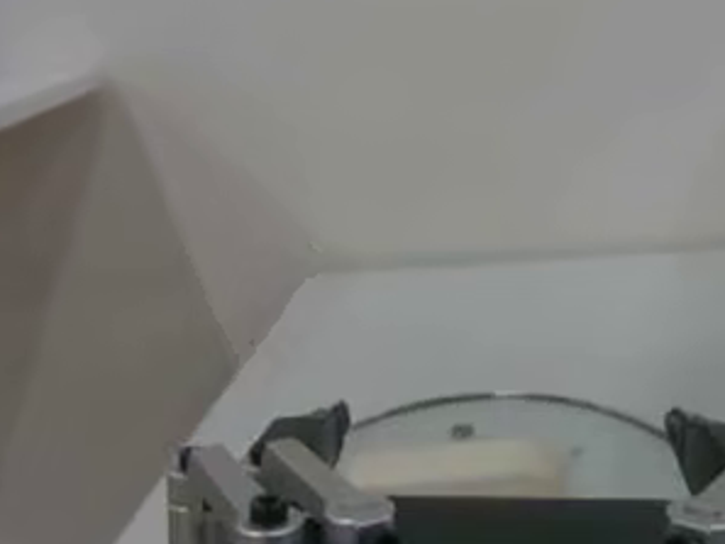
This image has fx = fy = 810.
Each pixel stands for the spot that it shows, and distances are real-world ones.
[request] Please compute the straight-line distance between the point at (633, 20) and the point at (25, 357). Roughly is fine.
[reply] 69 cm.
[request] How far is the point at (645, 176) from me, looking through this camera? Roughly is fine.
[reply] 63 cm.
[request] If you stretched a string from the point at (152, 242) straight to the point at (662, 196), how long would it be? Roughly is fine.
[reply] 47 cm.
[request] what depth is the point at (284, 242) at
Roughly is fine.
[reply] 76 cm.
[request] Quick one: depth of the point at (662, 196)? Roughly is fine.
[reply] 64 cm.
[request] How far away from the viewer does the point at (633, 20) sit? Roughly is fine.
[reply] 59 cm.
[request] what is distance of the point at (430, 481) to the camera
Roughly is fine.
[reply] 35 cm.
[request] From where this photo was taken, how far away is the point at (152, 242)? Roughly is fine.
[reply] 80 cm.
